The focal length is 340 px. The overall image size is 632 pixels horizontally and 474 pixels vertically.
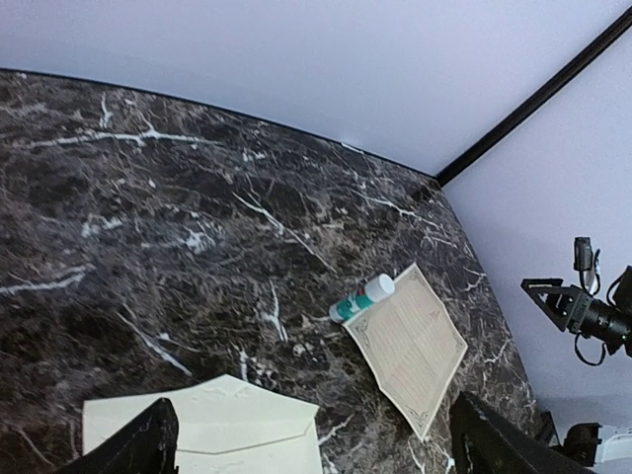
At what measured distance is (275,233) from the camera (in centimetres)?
42.5

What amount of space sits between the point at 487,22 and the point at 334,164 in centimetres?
42.0

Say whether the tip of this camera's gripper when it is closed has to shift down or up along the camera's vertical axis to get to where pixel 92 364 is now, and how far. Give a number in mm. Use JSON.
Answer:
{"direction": "down", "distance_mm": 49}

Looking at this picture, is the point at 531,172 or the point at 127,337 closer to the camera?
the point at 127,337

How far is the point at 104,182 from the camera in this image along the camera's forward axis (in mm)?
315

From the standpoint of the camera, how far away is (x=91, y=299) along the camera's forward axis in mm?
251

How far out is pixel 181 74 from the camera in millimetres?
449

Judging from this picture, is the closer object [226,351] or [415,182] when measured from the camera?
[226,351]

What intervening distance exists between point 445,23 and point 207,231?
0.530 m

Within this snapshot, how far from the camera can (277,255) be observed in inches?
16.10

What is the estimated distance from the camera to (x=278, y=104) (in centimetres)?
56.2

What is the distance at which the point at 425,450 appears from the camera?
36.6 cm

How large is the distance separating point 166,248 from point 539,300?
0.500 metres

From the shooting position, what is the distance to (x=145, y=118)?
39.6 cm

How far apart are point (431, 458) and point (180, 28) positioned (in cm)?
67.1

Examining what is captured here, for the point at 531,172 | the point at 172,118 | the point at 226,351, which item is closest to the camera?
the point at 226,351

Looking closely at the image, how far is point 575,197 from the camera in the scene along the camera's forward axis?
0.644m

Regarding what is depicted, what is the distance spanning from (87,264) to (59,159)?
13.1cm

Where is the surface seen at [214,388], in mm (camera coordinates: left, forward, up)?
(72, 239, -116)

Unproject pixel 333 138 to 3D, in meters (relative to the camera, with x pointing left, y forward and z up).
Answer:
(-0.052, 0.680, 0.206)

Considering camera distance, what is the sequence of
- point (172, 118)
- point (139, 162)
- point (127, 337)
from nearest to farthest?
point (127, 337) < point (139, 162) < point (172, 118)

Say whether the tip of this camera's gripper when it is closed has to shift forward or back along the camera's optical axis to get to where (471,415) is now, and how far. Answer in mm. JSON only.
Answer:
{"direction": "back", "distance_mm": 17}

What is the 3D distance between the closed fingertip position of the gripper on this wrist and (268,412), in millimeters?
220

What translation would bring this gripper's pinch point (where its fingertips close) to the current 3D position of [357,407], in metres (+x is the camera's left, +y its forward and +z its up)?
(-0.054, 0.259, -0.138)

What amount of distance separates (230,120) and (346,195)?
0.226m

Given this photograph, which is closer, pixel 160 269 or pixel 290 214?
pixel 160 269

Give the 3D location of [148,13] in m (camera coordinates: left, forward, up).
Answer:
(0.209, 0.343, 0.295)
